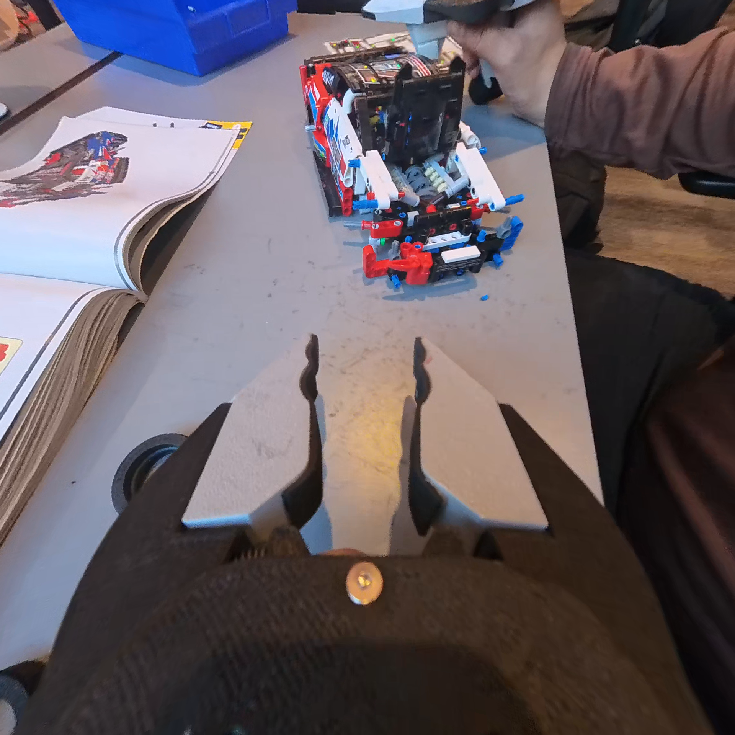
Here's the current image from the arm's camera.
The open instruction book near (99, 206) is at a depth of 8.6 inches.
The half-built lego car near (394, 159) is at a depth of 9.0 inches.
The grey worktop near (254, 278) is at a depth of 9.1 inches.
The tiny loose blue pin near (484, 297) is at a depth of 8.6 inches.
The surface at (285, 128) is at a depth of 13.4 inches.
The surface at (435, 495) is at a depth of 2.7 inches.
